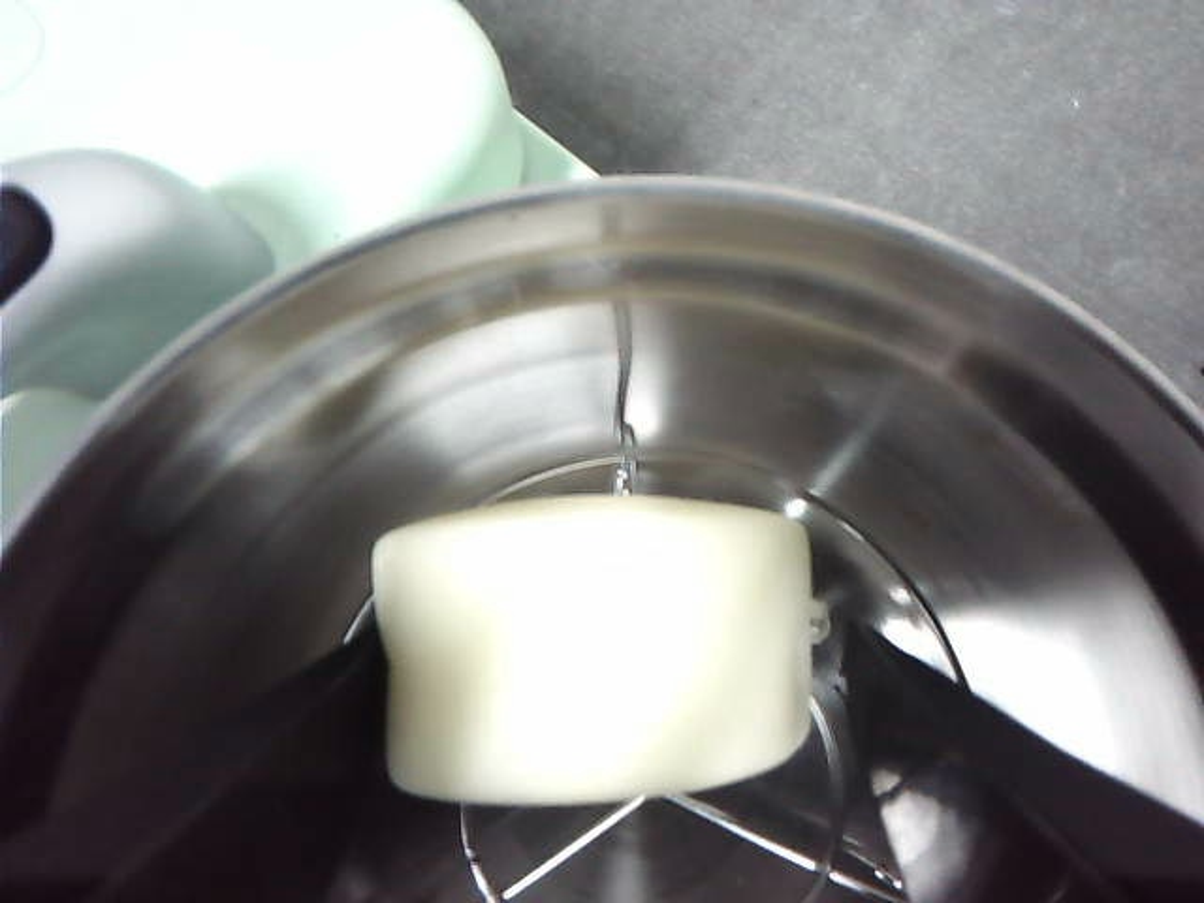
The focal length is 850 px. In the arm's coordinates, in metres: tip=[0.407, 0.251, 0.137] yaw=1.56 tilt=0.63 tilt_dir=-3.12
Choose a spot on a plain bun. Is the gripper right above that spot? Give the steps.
Plain bun: pixel (593, 640)
Going straight down, the gripper lands at: (623, 652)
Offset right in the picture ≈ -0.003 m
Offset up in the picture ≈ 0.000 m
Picture right, in the arm's axes = (cos(yaw), sin(yaw)) = (cos(1.56), sin(1.56)) = (0.011, 1.000)
Picture up, in the arm's axes = (-sin(yaw), cos(yaw)) = (-1.000, 0.011)
Move = offset right * picture right + offset up * picture up = -0.003 * (0.011, 1.000) + 0.000 * (-1.000, 0.011) = (0.000, -0.003) m
Goal = tip + move = (0.407, 0.251) + (0.000, -0.003) = (0.407, 0.248) m
Distance to move = sqrt(0.000^2 + (-0.003)^2) = 0.003 m
Lined up (within 0.02 m)? 0.003 < 0.02, so yes
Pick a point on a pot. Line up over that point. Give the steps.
Pot: pixel (753, 320)
Going straight down, the gripper lands at: (623, 652)
Offset right in the picture ≈ 0.016 m
Offset up in the picture ≈ 0.039 m
Picture right, in the arm's axes = (cos(yaw), sin(yaw)) = (cos(1.56), sin(1.56)) = (0.011, 1.000)
Picture up, in the arm's axes = (-sin(yaw), cos(yaw)) = (-1.000, 0.011)
Move = offset right * picture right + offset up * picture up = 0.016 * (0.011, 1.000) + 0.039 * (-1.000, 0.011) = (-0.039, 0.016) m
Goal = tip + move = (0.407, 0.251) + (-0.039, 0.016) = (0.368, 0.267) m
Distance to move = sqrt((-0.039)^2 + 0.016^2) = 0.042 m
Lined up before the move (within 0.02 m)? 0.042 >= 0.02, so no
